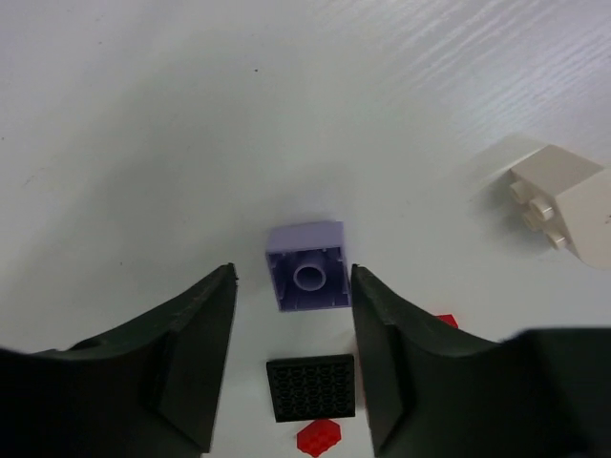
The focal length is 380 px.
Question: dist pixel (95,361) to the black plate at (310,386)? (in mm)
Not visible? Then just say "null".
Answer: 172 mm

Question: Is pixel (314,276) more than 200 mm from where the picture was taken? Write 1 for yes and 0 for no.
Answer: 0

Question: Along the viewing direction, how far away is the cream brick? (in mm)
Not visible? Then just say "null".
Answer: 132 mm

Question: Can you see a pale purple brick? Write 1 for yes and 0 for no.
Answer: 1

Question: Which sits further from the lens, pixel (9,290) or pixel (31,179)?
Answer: Pixel (9,290)

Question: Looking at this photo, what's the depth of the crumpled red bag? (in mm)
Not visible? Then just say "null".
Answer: null

